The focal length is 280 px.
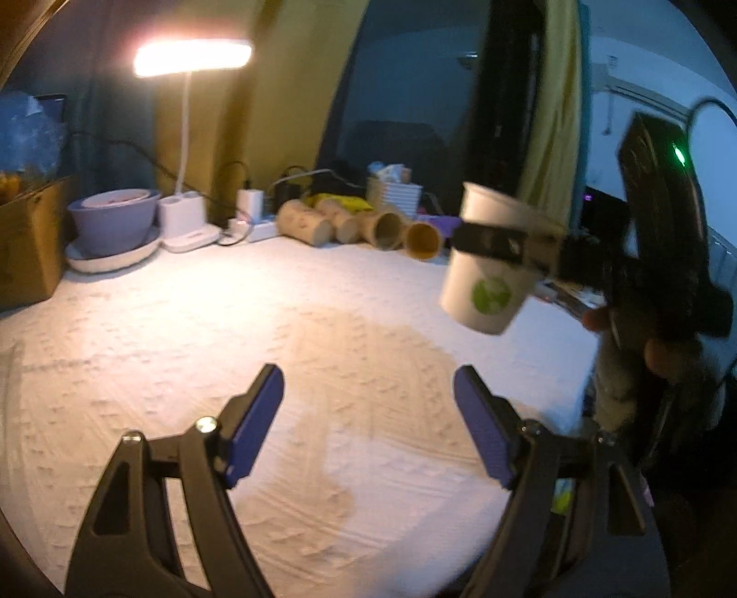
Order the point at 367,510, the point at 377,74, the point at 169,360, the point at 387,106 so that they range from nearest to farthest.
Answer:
1. the point at 367,510
2. the point at 169,360
3. the point at 377,74
4. the point at 387,106

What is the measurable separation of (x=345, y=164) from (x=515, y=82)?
933 mm

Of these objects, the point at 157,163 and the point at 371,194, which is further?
the point at 371,194

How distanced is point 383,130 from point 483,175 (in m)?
0.576

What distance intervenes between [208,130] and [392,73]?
0.532 metres

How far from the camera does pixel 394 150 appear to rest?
74.0 centimetres

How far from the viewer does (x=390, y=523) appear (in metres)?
0.118

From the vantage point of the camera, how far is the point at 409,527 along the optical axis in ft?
0.383

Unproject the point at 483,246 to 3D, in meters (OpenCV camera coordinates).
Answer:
(0.059, -0.026, 0.132)

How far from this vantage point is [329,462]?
0.490 ft

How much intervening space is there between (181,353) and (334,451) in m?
0.147

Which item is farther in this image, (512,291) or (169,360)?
(169,360)

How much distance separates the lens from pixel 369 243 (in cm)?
53.4

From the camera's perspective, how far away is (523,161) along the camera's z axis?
37.75 inches

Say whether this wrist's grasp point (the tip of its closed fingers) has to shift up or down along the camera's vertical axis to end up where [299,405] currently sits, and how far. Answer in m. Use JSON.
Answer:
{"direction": "down", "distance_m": 0.041}

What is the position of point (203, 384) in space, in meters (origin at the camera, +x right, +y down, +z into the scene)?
(-0.120, 0.064, 0.176)

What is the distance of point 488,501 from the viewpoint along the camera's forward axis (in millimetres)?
133

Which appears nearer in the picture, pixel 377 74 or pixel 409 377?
pixel 409 377

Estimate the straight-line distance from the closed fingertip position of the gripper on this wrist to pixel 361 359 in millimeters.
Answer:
115

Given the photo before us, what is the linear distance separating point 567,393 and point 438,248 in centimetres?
32.4

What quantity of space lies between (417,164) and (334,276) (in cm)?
64.9

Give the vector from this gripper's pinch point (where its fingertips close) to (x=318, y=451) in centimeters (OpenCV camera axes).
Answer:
(-3.0, 6.1, 2.5)

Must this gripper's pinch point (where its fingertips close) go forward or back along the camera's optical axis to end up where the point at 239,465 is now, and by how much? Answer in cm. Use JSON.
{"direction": "back", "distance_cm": 6.5}

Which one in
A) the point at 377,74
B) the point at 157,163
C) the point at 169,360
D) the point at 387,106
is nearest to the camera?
the point at 169,360

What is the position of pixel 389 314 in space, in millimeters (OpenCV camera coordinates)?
(27, 19, 321)

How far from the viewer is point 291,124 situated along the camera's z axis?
452 millimetres

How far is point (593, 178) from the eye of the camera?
53.59 inches
